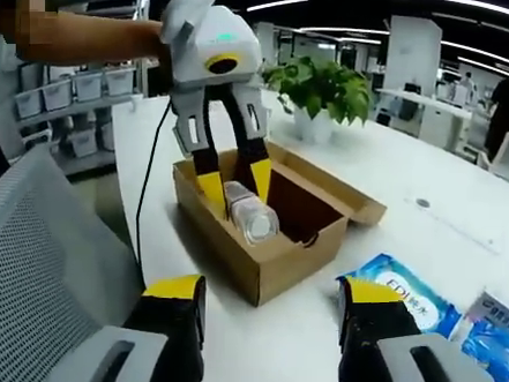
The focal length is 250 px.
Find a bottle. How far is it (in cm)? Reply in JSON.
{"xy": [253, 217], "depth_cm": 17.8}
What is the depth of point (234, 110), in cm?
22.9
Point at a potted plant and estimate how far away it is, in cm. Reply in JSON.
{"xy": [330, 94], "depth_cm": 73.8}
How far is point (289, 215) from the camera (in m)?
0.42
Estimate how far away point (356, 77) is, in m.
0.74
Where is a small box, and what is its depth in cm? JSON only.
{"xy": [89, 81], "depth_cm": 169.6}
